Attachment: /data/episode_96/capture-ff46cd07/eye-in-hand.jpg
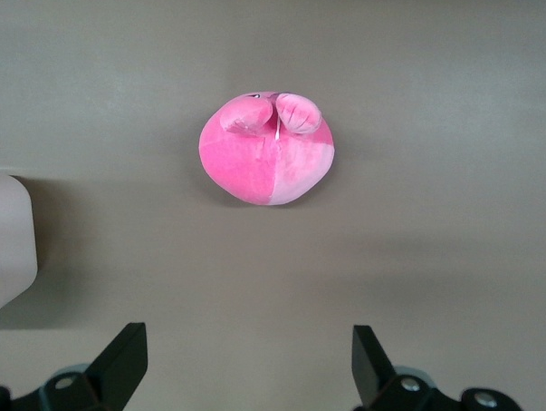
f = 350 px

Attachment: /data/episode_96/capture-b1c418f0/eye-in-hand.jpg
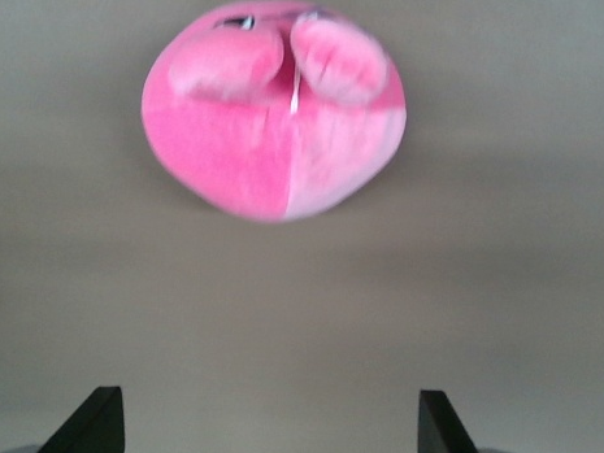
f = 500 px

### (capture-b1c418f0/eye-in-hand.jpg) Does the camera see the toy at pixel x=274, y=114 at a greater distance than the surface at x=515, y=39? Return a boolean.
false

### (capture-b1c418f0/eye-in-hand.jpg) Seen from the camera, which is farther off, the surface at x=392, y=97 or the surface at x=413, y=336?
surface at x=413, y=336

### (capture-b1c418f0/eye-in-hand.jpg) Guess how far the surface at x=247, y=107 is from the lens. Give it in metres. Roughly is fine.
0.29

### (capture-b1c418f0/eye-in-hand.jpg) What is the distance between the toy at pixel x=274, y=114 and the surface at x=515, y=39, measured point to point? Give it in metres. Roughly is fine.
0.25

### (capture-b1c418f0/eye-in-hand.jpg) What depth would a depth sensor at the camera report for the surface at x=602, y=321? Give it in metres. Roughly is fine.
0.50

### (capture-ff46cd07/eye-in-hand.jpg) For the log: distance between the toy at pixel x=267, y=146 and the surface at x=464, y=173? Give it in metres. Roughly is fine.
0.35

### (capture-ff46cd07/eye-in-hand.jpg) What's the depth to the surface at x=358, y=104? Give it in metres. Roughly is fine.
0.55

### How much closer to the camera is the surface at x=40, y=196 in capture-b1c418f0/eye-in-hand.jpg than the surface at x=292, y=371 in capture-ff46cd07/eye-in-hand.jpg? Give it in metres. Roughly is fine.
0.18

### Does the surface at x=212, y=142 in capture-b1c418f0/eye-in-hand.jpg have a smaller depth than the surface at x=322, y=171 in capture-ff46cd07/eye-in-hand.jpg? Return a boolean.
true

